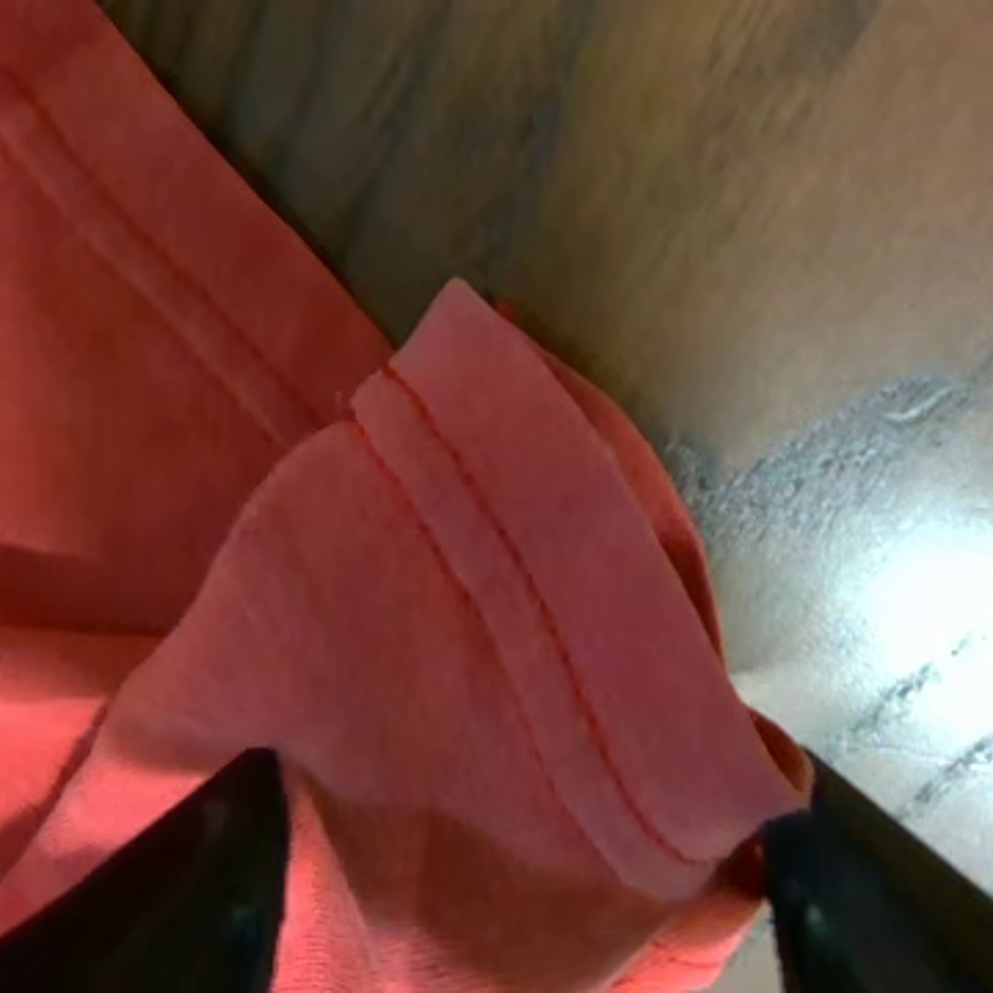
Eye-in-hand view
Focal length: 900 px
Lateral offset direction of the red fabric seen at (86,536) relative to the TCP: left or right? left
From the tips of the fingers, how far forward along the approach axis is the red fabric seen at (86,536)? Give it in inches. 1.2
